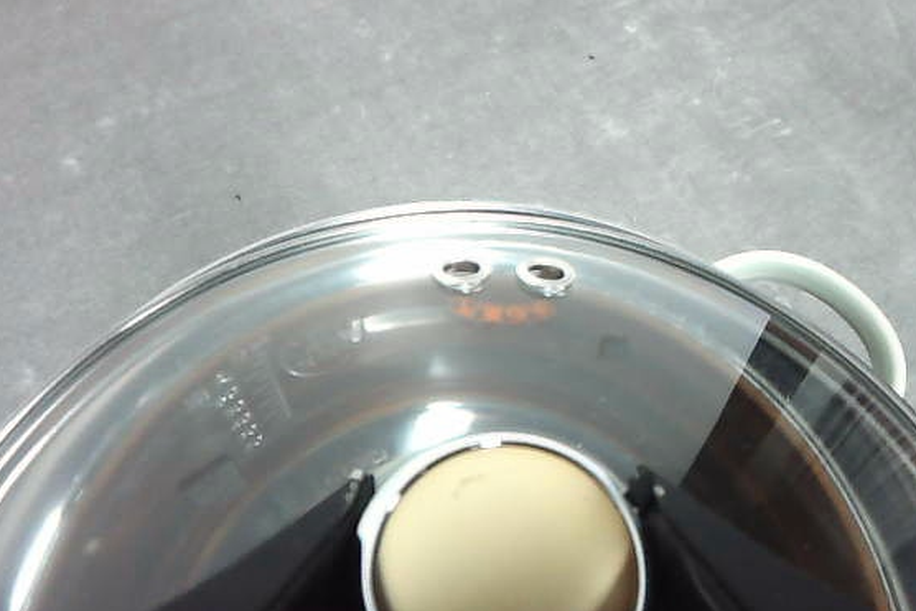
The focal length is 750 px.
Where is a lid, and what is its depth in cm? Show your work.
Position in the image: (350, 346)
Endpoints: (11, 424), (913, 415)
Size in the image = √((913 − 11)² + (424 − 415)²) = 902 px
Real size ≈ 21.1 cm
Depth = focal length × real size ÷ size in the image = 750 × 21.1 ÷ 902 = 17.5 cm
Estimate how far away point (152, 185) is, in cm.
39.4
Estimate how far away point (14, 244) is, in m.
0.373
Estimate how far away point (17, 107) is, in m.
0.417
